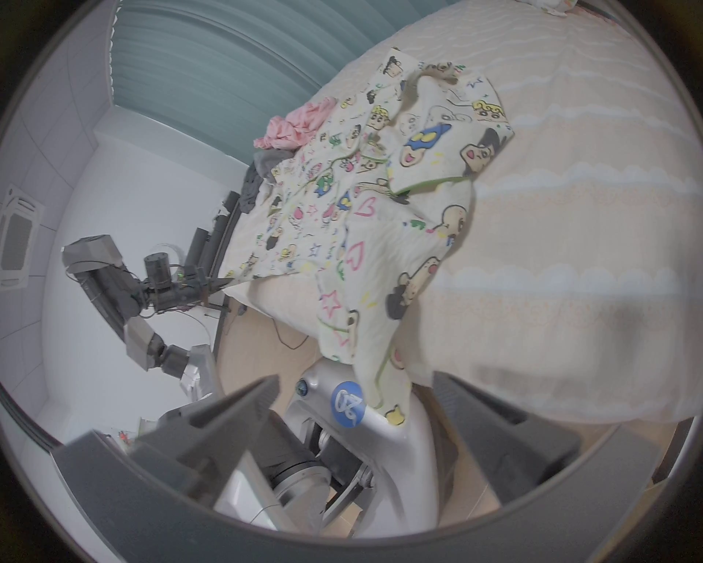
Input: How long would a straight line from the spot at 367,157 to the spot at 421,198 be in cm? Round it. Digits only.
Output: 13
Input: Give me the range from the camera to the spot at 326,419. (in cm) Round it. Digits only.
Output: 39
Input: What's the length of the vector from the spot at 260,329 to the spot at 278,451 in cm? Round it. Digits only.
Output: 136
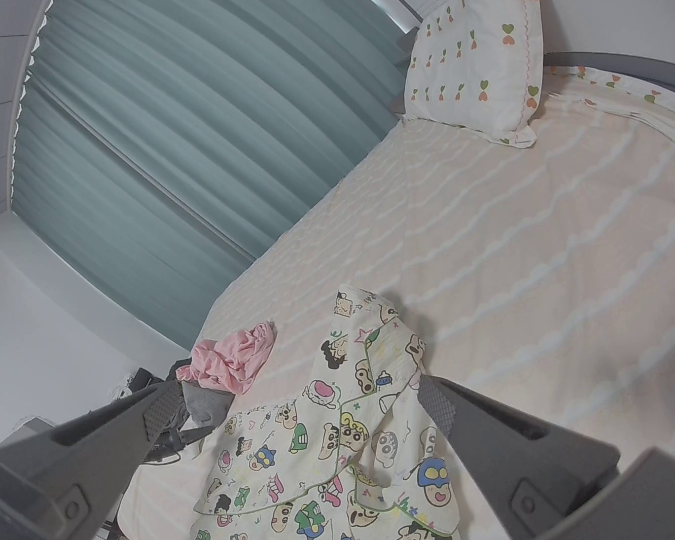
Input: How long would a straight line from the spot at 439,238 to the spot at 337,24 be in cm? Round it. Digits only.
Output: 133
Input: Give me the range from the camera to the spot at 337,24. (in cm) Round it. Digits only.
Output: 100
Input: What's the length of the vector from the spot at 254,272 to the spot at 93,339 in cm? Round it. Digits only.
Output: 209
